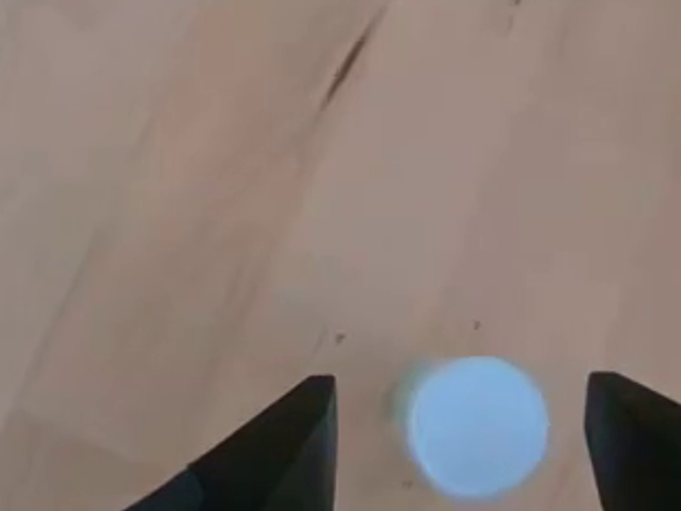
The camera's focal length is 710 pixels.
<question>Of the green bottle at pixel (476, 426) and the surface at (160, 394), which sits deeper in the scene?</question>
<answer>The surface at (160, 394)</answer>
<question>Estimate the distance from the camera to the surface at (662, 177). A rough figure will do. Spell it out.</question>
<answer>Twenty centimetres</answer>
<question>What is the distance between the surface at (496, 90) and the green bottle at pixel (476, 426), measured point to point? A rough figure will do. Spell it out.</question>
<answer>Eleven centimetres</answer>
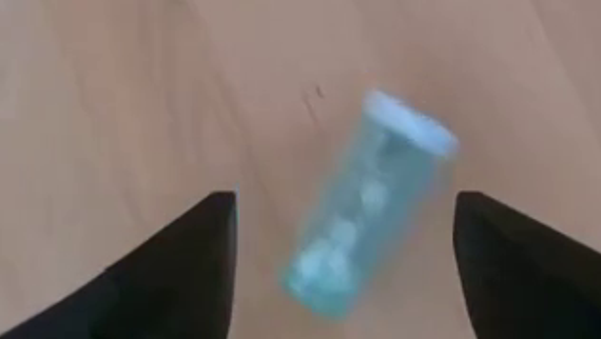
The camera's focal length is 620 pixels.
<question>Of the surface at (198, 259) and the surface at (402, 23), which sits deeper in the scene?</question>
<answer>The surface at (402, 23)</answer>
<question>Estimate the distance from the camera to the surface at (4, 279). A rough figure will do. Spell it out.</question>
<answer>Twenty-two centimetres</answer>
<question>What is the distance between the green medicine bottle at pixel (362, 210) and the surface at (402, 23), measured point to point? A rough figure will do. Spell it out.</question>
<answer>Six centimetres</answer>
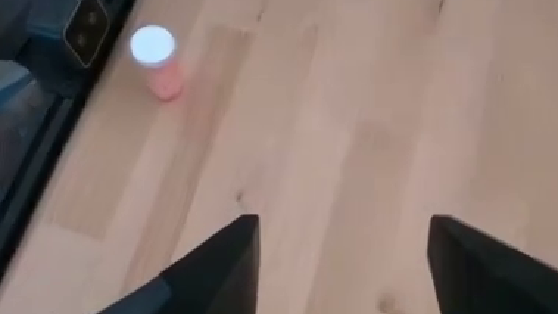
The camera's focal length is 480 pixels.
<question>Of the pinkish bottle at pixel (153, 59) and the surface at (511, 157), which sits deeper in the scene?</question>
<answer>The surface at (511, 157)</answer>
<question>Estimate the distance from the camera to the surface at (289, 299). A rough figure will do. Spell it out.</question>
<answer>Thirty-one centimetres</answer>
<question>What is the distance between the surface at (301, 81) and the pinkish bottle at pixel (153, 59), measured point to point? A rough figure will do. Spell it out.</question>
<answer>Twelve centimetres</answer>
